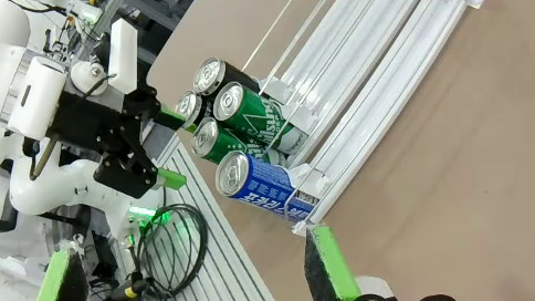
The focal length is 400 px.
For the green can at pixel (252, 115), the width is 51 millimeters.
